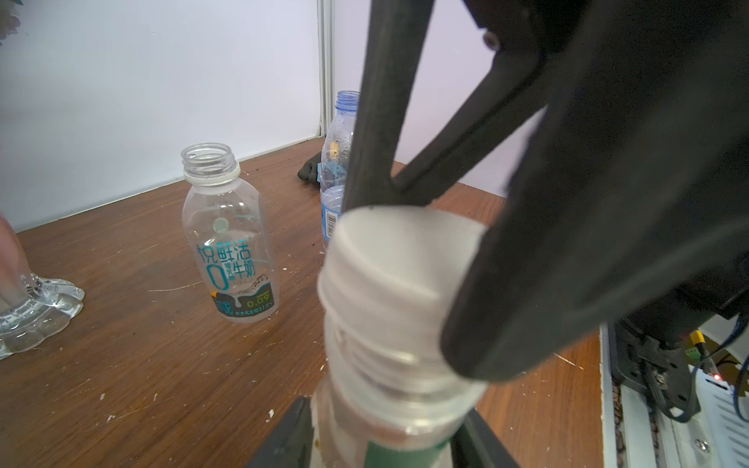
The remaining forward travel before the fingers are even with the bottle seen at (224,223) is 0.143 m.
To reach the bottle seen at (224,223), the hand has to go left.
